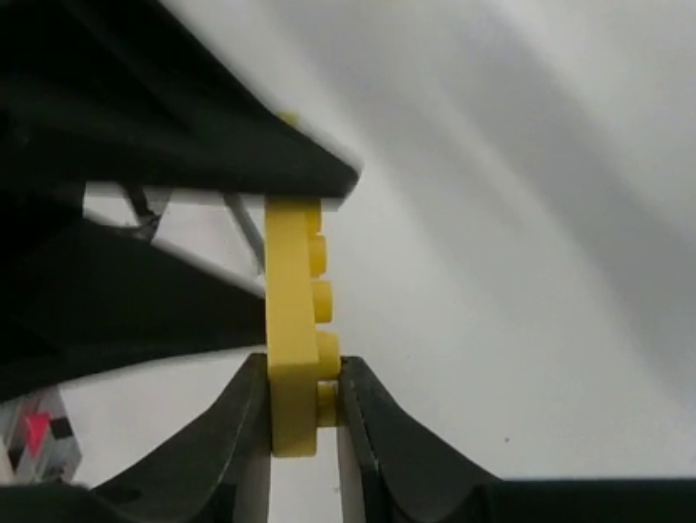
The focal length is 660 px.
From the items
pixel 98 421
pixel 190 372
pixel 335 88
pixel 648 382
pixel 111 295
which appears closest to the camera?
pixel 111 295

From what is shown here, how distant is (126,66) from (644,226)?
226mm

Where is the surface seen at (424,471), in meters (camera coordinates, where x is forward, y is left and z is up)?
(0.081, -0.009, -0.026)

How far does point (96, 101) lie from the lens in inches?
5.21

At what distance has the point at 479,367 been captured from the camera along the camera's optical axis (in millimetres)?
356

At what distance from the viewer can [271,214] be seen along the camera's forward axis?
0.514ft

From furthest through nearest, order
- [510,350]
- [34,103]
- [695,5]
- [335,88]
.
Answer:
[335,88] > [510,350] > [695,5] > [34,103]

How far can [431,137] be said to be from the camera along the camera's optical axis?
1.186 feet

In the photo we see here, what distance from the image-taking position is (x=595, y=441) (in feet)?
1.022

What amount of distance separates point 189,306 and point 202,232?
36.8 centimetres

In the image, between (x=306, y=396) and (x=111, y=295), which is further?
(x=111, y=295)

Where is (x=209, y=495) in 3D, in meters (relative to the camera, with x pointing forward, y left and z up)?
(0.071, 0.015, -0.025)

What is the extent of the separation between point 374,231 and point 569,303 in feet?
0.429

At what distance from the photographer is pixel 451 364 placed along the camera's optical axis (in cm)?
37.1

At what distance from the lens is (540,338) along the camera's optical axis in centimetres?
32.7

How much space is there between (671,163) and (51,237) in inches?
9.25

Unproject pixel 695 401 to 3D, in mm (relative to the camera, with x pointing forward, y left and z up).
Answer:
(277, -143, -58)

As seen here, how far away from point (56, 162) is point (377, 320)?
0.300 meters

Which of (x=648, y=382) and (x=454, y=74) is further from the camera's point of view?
(x=454, y=74)

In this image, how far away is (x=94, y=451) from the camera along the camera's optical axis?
0.806 meters

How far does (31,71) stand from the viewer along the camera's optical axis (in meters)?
0.129

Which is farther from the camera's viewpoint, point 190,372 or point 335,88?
point 190,372

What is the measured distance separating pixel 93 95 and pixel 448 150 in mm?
245
